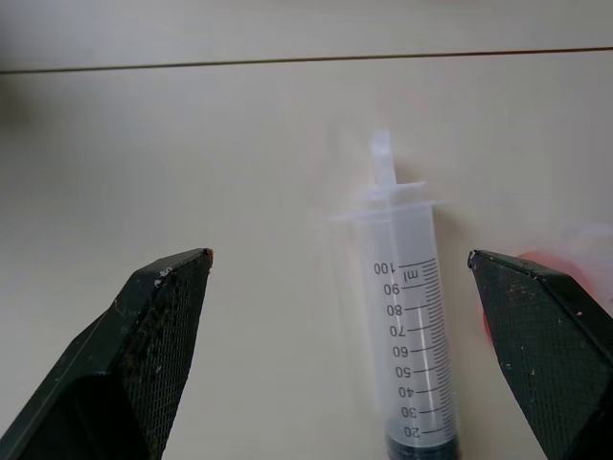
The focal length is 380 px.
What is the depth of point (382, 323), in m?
0.18
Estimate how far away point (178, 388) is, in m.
0.08
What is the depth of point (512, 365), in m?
0.08
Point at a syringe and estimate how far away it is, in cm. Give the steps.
Pixel: (395, 225)
Opposite edges: (366, 302), (442, 292)
Apparent span = √((442 - 366)² + (302 - 292)²) = 77 px
Physical span ≈ 3.6 cm
Depth = focal length × physical span / apparent span = 380 × 3.6 / 77 = 17.8 cm
